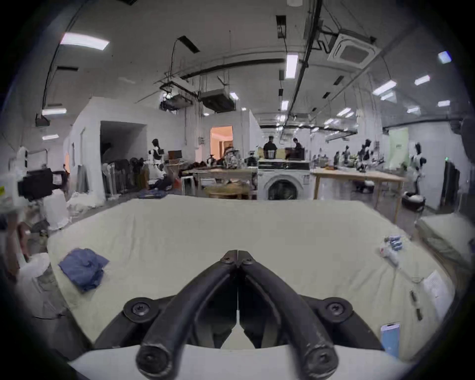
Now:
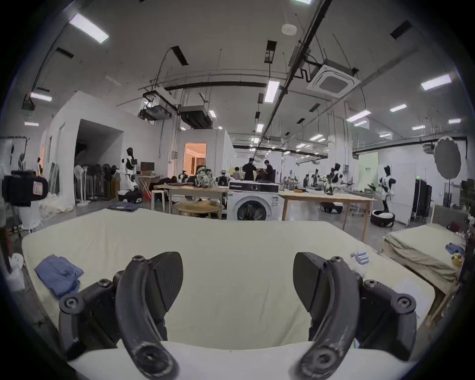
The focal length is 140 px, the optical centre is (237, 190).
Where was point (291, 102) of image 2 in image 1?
[313, 76]
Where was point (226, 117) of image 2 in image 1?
[249, 97]
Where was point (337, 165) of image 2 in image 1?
[367, 141]
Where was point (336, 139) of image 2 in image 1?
[365, 113]
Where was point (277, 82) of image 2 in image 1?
[296, 56]
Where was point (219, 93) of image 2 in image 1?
[238, 74]
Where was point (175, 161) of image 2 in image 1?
[202, 146]
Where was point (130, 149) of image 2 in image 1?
[155, 140]
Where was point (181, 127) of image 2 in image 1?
[204, 112]
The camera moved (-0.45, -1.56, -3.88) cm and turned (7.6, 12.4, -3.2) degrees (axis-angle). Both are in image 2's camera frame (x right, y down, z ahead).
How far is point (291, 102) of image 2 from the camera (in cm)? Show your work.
In image 1: (313, 76)
Lens distortion: too large to triangulate
Depth by eye ~ 649.5 cm
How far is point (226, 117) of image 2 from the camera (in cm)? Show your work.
In image 1: (249, 97)
Lens distortion: too large to triangulate
Depth by eye ~ 844.5 cm
